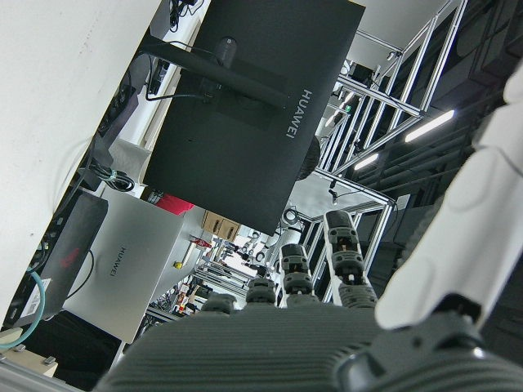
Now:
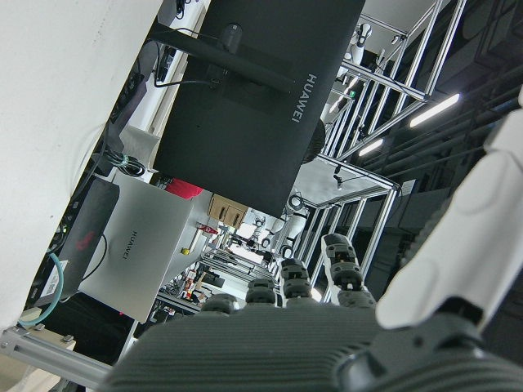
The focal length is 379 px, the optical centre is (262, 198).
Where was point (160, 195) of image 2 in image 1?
[151, 210]
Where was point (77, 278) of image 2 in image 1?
[61, 296]
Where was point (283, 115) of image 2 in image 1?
[278, 130]
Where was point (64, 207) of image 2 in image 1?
[47, 223]
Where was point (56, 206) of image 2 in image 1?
[37, 223]
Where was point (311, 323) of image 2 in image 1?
on the gripper
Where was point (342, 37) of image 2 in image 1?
[338, 53]
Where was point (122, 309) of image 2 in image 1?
[108, 328]
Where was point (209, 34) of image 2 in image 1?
[203, 48]
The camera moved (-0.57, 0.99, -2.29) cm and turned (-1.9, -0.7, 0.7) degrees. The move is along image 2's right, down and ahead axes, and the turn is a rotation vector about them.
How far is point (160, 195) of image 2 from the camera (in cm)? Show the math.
Match in image 1: (151, 210)
Lens distortion: small
Without the rotation = (151, 210) rotated by (1.9, 0.7, -0.7) degrees = (156, 199)
Parallax in x = 156 - 160 = -4 px, too small to triangulate
Estimated depth: about 91.9 cm
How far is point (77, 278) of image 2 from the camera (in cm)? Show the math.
Match in image 1: (61, 296)
Lens distortion: small
Without the rotation = (61, 296) rotated by (1.9, 0.7, -0.7) degrees = (70, 285)
Parallax in x = 70 - 77 = -7 px, too small to triangulate
Estimated depth: about 81.7 cm
